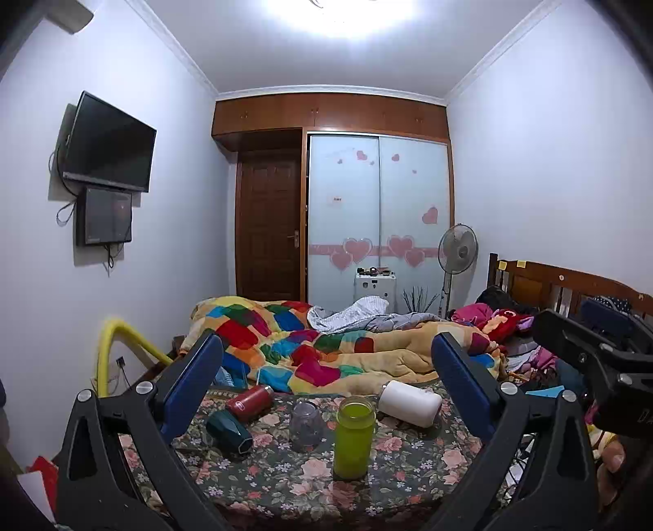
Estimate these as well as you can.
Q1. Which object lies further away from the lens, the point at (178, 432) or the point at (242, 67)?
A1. the point at (242, 67)

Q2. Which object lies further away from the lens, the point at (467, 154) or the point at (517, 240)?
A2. the point at (467, 154)

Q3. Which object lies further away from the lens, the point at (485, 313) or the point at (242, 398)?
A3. the point at (485, 313)

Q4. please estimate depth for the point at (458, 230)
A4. roughly 6 ft

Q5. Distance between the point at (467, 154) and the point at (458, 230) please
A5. roughly 3 ft

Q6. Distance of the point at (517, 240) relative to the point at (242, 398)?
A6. roughly 6 ft

